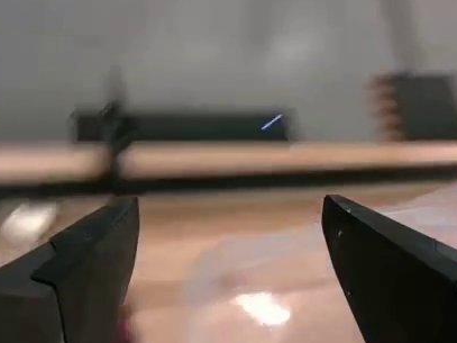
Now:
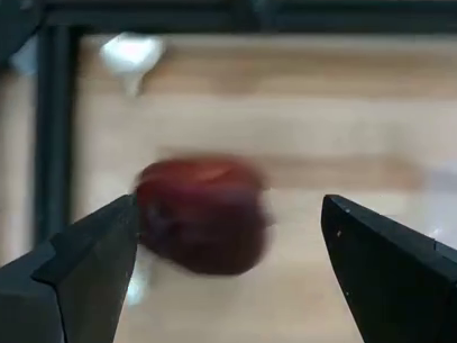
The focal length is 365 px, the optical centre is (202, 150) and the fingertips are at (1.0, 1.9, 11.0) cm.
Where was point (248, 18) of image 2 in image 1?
[117, 188]
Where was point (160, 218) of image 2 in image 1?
out of view
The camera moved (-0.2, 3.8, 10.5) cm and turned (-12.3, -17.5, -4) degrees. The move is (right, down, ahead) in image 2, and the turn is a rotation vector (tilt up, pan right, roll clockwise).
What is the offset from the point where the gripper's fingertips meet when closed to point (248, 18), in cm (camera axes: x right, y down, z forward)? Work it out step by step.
Same point in image 1: (117, 188)
Lens distortion: small
Without the rotation = (117, 188) rotated by (12.3, 17.5, 4) degrees = (231, 107)
Disparity in y = 107 - 18 = 89 px
Pixels from centre = 107 - 150 = -43 px
Depth = (focal length * move down - pixels from centre * move ahead) / disparity = (365 * 3.8 - (-43) * 10.5) / 89 = (1387 - (-451.5)) / 89 = 1838.5 / 89 = 20.7 cm
Right of the camera = (x - centre x) * depth / focal length = (248 - 202) * 20.7 / 365 = 2.6 cm
Down from the camera = (y - centre y) * depth / focal length = (18 - 150) * 20.7 / 365 = -7.5 cm
Offset = (right, down, depth) - fingertips = (2.6, -7.5, 20.7) - (1.0, 1.9, 11.0) = (1.6, -9.4, 9.7) cm
Is that point where the fingertips would close? no
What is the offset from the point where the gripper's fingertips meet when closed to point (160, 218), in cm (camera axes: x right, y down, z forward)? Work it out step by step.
Same point in image 1: out of view, so can't triangulate
Depth: about 17.6 cm
Right of the camera = (x - centre x) * depth / focal length = (160 - 202) * 17.6 / 365 = -2.0 cm
Down from the camera = (y - centre y) * depth / focal length = (218 - 150) * 17.6 / 365 = 3.3 cm
Offset = (right, down, depth) - fingertips = (-2.0, 3.3, 17.6) - (1.0, 1.9, 11.0) = (-3.0, 1.4, 6.6) cm
Is that point where the fingertips would close? no
